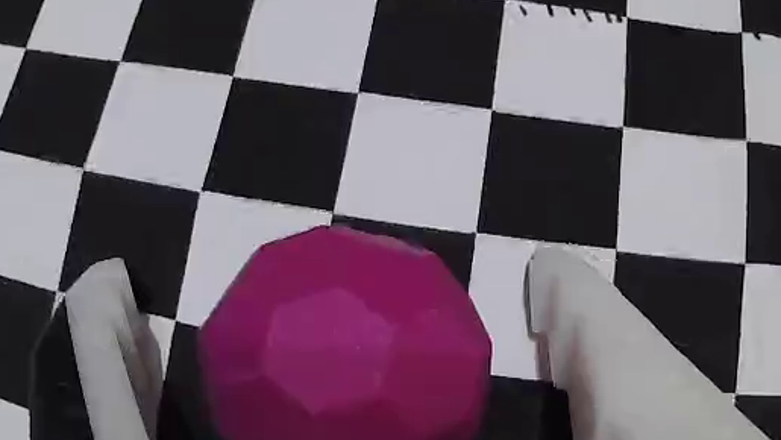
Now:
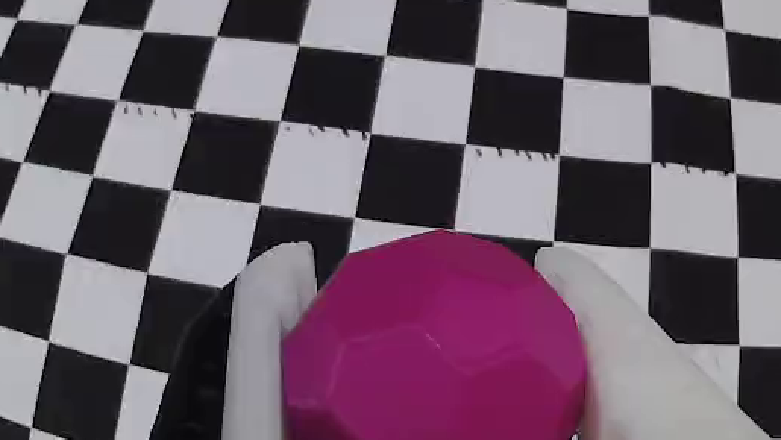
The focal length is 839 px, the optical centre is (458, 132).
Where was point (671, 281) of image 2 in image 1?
[771, 183]
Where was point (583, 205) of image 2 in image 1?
[659, 83]
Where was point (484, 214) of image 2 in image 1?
[533, 91]
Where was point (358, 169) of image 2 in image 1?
[364, 28]
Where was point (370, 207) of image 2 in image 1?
[379, 77]
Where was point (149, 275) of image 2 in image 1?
[85, 172]
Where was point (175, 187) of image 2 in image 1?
[125, 58]
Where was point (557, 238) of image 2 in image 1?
[627, 124]
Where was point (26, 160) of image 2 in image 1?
out of view
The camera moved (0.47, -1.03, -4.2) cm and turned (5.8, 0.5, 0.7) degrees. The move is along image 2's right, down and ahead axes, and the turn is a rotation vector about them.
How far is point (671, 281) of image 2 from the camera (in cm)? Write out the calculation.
In image 1: (771, 183)
Lens distortion: too large to triangulate
Depth ~ 16.2 cm
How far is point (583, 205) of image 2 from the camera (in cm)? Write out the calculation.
In image 1: (659, 83)
Lens distortion: small
With the camera's turn undone = (659, 83) rotated by (-5.8, -0.5, -0.7) degrees = (651, 166)
Parallax in x = 651 - 583 = 68 px
Pixels from centre = 651 - 458 = 193 px
Depth = (focal length * move right - pixels from centre * move ahead) / parallax = (839 * 0.47 - 193 * (-4.2)) / 68 = (394.33 - (-810.6)) / 68 = 1204.93 / 68 = 17.7 cm
